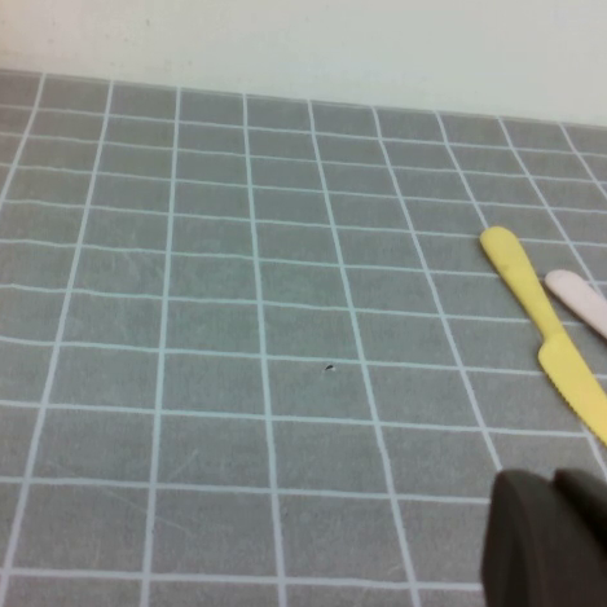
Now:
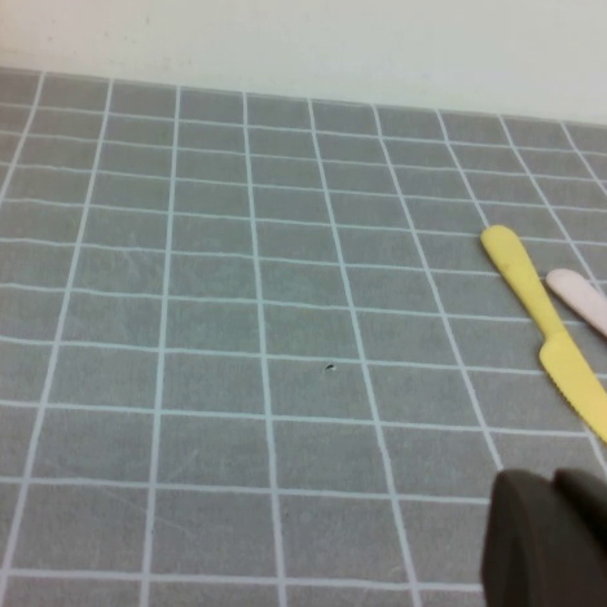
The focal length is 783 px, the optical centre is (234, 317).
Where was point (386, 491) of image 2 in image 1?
[385, 491]
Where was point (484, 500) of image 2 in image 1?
[484, 500]
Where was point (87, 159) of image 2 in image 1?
[87, 161]
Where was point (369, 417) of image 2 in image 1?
[368, 417]
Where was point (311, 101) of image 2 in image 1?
[311, 103]
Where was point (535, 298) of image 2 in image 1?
[534, 299]
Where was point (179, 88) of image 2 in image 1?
[179, 90]
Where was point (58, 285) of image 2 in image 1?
[59, 286]
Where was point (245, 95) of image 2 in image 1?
[245, 96]
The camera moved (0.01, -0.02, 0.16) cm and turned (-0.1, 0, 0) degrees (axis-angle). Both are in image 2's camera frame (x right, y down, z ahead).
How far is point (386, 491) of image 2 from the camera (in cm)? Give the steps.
Match in image 1: (385, 491)
Lens distortion: small
Corrected for the turn = (385, 491) rotated by (0.1, 0, 0) degrees = (385, 490)
Disparity in x = 385 - 386 = -1 px, too small to triangulate
Estimated depth ≈ 33.2 cm
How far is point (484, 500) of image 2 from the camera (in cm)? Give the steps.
Match in image 1: (484, 500)
Lens distortion: small
Corrected for the turn = (484, 500) rotated by (0.1, 0, 0) degrees = (484, 499)
Disparity in y = 499 - 500 = -1 px, too small to triangulate
Estimated depth ≈ 33.6 cm
